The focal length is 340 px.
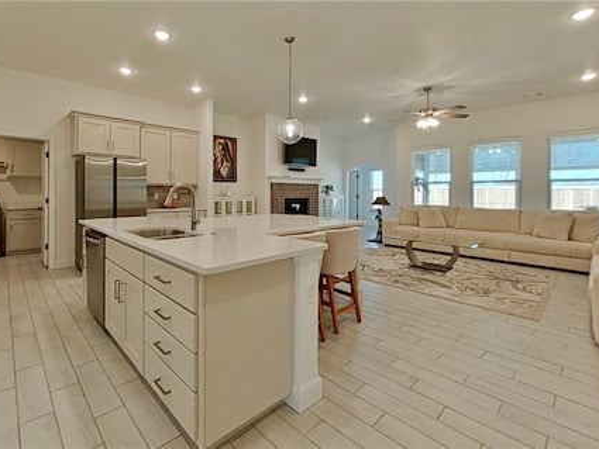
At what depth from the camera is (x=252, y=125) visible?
7.37 meters

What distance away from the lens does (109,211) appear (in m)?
4.69

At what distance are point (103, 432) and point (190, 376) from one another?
58 cm

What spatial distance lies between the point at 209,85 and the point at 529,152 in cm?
596

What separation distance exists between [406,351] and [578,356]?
3.83 ft

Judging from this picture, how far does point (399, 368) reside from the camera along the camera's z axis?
2.37 meters

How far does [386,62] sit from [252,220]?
283 centimetres

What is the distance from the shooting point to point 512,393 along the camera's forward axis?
216cm

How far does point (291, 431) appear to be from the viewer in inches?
65.0

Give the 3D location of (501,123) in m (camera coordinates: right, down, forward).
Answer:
(3.82, -1.98, 7.28)

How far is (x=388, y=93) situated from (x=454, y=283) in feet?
10.7

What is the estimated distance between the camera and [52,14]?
9.69 ft

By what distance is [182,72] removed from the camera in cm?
454

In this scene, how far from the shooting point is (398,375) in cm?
227

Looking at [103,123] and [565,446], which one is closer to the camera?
[565,446]

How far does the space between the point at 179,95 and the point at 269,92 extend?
1.52m

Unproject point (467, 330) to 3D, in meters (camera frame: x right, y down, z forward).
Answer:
(1.37, 0.89, 3.12)

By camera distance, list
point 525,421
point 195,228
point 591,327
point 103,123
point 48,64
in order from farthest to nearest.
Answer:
1. point 103,123
2. point 48,64
3. point 591,327
4. point 195,228
5. point 525,421

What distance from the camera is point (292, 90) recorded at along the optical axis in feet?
18.6

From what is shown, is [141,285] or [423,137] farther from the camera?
[423,137]

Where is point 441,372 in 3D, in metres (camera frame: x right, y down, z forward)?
(0.89, 0.95, 2.35)

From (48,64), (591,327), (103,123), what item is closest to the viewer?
(591,327)
